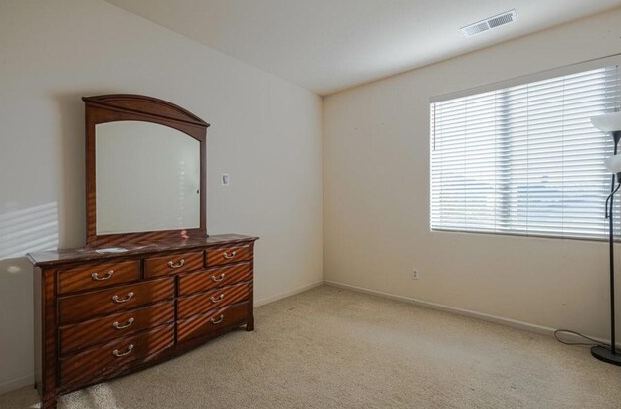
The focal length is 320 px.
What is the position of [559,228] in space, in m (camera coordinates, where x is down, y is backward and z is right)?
(0.21, -2.80, 2.22)

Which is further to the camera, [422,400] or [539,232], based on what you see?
[539,232]

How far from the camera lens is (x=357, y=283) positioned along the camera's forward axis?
168 inches

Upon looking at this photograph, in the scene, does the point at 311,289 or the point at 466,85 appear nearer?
the point at 466,85

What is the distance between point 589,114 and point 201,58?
351 centimetres

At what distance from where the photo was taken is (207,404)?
1916 millimetres

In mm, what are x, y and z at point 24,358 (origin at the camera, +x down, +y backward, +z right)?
(1025, -2126, -1901)

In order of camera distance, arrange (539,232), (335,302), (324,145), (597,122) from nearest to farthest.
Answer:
(597,122), (539,232), (335,302), (324,145)

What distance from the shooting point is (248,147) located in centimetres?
355

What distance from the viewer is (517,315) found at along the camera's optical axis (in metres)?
3.01

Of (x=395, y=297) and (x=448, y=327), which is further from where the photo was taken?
(x=395, y=297)

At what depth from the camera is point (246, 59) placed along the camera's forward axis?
11.1 feet

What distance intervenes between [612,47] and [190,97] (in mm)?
3623

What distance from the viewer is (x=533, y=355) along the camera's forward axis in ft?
8.18

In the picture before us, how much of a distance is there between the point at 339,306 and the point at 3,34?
361 centimetres

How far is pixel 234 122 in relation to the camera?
3403 mm

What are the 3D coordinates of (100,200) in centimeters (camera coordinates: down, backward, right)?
(-3, -240, -159)

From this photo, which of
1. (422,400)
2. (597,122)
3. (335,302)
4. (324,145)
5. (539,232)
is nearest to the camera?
(422,400)

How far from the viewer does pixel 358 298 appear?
157 inches

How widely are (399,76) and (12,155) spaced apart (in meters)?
3.66

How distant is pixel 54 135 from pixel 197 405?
2049 millimetres

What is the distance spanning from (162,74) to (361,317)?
3026 millimetres

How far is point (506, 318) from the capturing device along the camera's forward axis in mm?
3073
